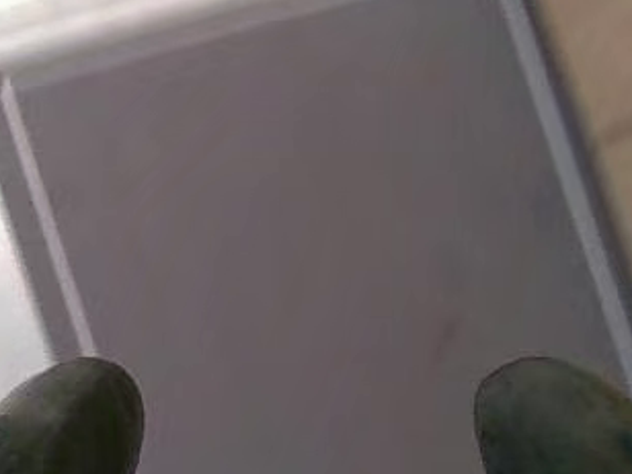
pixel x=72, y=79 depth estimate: 24.3 inches.
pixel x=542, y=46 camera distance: 25.9 inches.
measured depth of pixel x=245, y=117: 25.2 inches.
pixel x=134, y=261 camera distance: 24.0 inches.
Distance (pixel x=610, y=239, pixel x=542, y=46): 6.1 inches.
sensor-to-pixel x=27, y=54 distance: 24.2 inches.
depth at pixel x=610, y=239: 25.2 inches.
